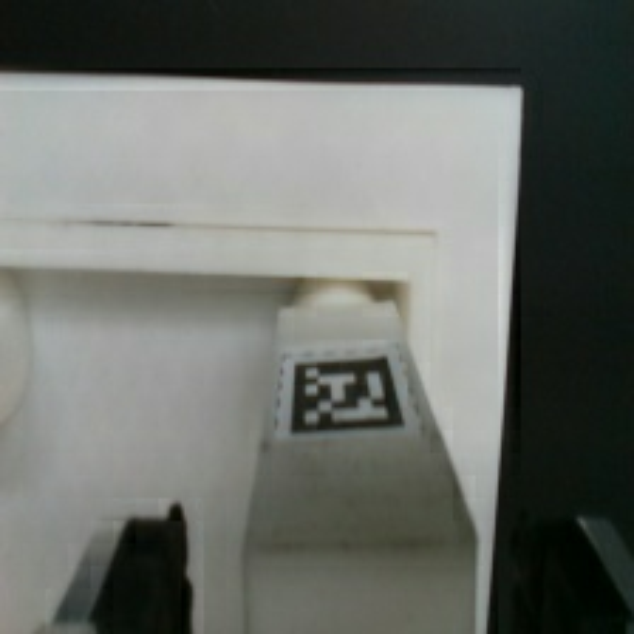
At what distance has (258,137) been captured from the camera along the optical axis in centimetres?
11.1

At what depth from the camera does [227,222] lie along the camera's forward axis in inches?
4.47

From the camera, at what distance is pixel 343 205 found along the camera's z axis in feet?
0.371

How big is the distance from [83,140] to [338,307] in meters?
0.067

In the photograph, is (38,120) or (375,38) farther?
(375,38)

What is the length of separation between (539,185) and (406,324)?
0.057 meters

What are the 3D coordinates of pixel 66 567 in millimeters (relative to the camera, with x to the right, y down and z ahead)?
(-89, 50, 157)

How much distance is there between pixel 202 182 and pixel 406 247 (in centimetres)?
5.2

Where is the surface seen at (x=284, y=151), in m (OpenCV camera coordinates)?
(-0.009, -0.022, 0.111)

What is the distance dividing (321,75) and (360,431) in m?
0.079

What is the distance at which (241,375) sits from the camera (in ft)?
0.484

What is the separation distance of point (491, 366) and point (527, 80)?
0.054m

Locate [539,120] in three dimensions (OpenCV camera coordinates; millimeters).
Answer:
(67, -33, 138)

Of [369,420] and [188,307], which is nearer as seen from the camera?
[369,420]

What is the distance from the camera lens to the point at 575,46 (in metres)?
0.135

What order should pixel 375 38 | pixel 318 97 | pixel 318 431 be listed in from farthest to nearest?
pixel 375 38
pixel 318 97
pixel 318 431

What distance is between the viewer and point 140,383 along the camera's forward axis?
0.484 ft

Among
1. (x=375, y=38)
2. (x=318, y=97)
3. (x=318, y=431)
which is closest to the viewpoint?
(x=318, y=431)

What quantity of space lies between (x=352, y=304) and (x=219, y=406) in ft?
0.183

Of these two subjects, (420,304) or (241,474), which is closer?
(420,304)

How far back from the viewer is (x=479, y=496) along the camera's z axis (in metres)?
0.124

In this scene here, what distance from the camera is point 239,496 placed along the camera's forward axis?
15.4 cm

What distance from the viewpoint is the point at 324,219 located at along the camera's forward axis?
4.48 inches
